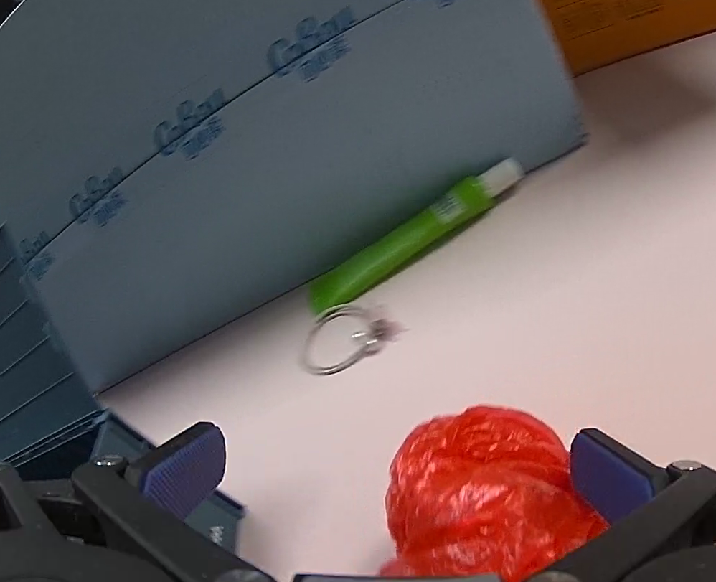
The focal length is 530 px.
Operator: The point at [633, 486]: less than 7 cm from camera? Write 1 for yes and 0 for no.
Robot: 0
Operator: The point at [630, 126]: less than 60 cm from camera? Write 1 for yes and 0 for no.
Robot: 1
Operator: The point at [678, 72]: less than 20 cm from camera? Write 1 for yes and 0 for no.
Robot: 0
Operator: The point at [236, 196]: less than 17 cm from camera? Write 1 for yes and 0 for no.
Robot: 0
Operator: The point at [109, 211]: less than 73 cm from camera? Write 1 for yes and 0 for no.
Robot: 1
